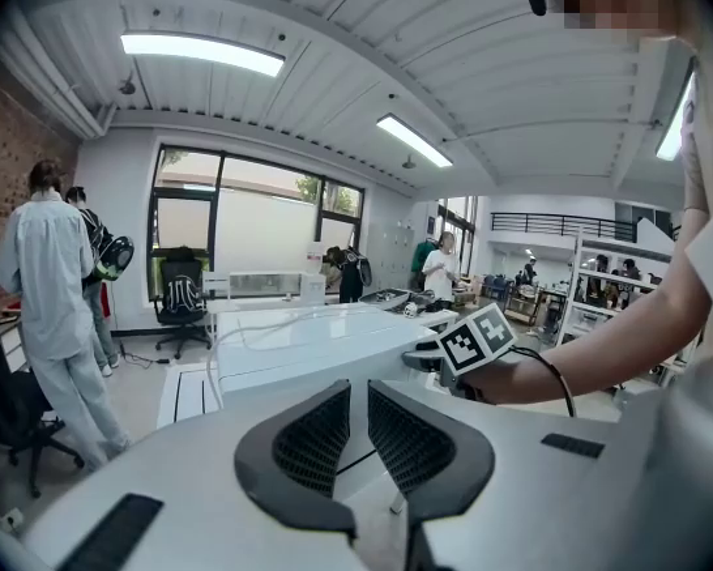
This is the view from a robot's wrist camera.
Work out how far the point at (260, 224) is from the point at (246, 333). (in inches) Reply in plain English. The point at (260, 224) and the point at (246, 333) sit about 120.6 in from each other.
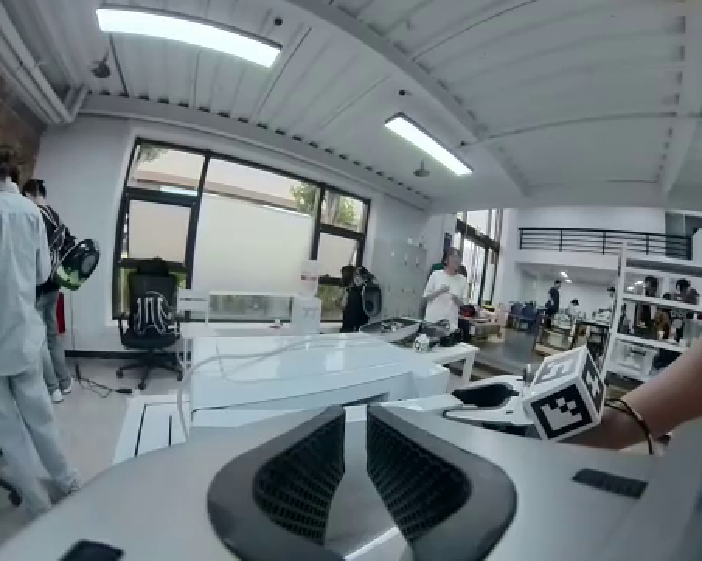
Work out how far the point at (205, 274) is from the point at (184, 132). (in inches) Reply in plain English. The point at (205, 274) and the point at (184, 132) sit about 69.9 in from each other.
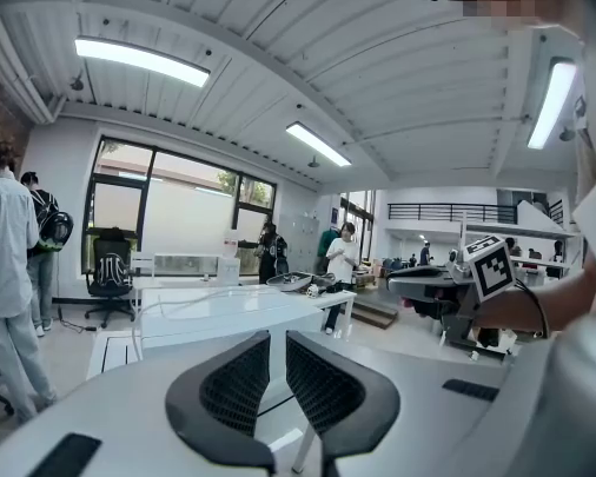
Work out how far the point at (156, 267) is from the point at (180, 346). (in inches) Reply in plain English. The point at (156, 267) and the point at (180, 346) sit about 126.3 in from each other.
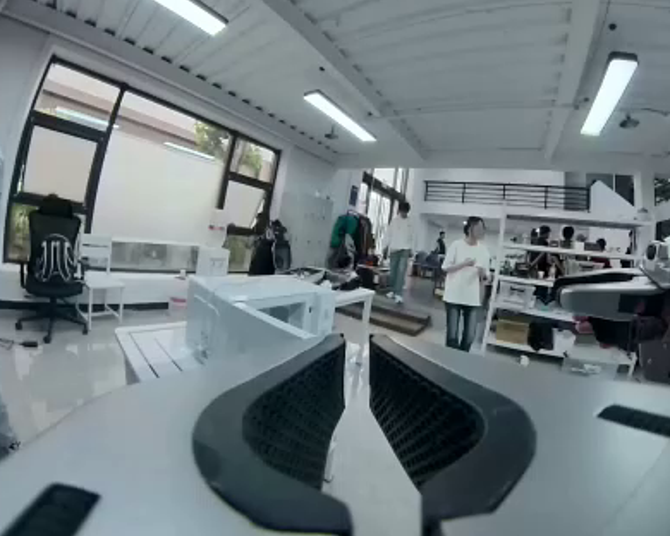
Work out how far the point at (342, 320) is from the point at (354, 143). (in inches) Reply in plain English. The point at (342, 320) and the point at (354, 143) sit about 118.4 in from each other.
